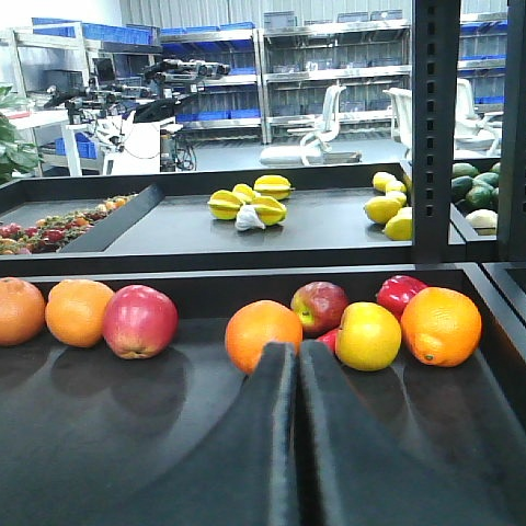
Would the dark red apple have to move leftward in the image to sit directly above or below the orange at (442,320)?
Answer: no
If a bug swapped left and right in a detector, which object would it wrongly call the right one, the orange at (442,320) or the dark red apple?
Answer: the dark red apple
